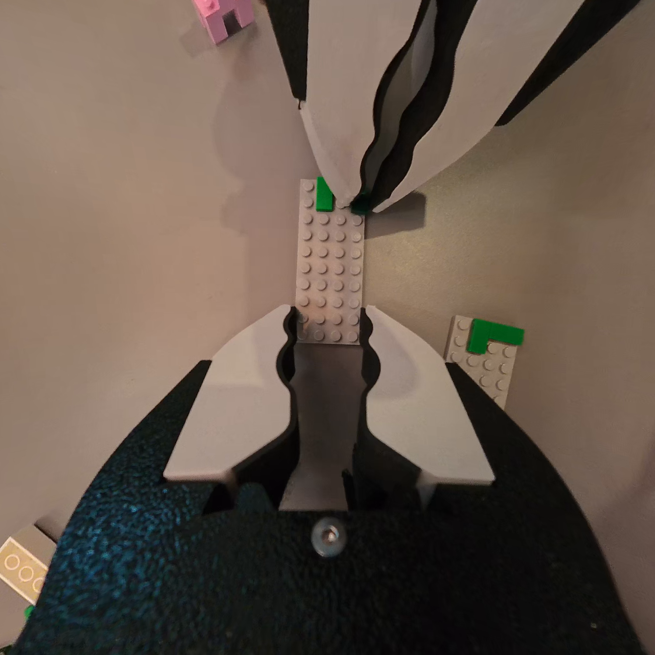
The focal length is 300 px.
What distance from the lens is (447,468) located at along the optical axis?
64mm

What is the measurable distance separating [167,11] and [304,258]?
0.144 metres

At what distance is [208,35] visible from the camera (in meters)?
0.152

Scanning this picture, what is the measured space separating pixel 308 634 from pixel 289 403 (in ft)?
0.148

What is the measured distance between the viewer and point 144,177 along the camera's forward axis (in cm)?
14.9

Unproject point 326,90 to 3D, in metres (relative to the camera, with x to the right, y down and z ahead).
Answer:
(0.000, -0.068, 0.087)

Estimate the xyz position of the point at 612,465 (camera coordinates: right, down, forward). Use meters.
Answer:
(0.140, 0.067, 0.146)

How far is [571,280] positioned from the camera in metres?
0.149

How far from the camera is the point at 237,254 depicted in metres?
0.148

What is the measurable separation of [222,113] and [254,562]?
18.3cm

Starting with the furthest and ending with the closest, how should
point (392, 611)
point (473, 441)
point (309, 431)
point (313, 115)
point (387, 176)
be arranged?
point (309, 431)
point (387, 176)
point (313, 115)
point (473, 441)
point (392, 611)

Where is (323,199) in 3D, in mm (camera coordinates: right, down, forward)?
(-2, -62, 143)

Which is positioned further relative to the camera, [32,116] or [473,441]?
[32,116]

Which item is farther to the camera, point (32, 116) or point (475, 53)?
point (32, 116)

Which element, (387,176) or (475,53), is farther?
(387,176)

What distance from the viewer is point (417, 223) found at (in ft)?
0.491

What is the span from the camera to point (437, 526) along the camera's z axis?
0.167ft

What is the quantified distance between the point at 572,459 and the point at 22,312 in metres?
0.279

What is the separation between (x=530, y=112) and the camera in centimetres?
15.2

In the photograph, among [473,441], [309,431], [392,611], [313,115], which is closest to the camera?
[392,611]

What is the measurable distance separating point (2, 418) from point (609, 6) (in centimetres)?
26.4

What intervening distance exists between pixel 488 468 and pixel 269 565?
0.048m

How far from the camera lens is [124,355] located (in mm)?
145
